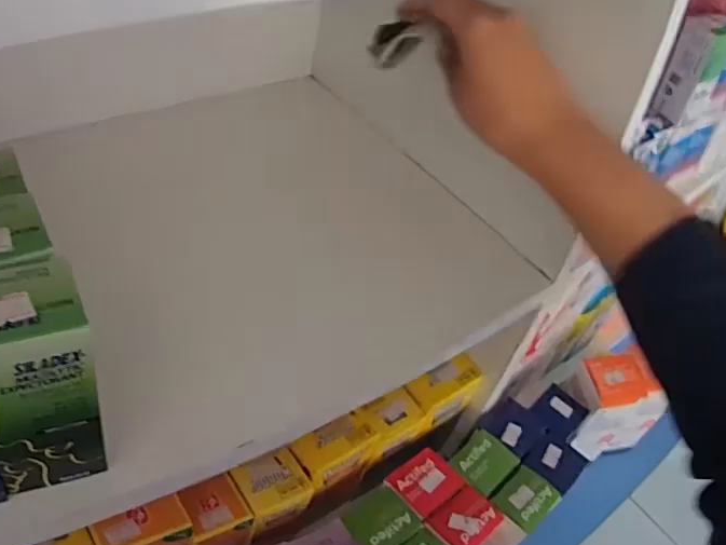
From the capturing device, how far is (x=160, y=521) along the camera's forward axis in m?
0.39

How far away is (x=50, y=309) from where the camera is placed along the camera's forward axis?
0.701 ft

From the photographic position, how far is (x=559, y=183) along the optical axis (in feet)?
1.09

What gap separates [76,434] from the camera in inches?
10.30

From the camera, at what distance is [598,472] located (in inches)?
26.05

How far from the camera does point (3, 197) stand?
0.799ft

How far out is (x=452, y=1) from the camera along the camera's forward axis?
36.5cm
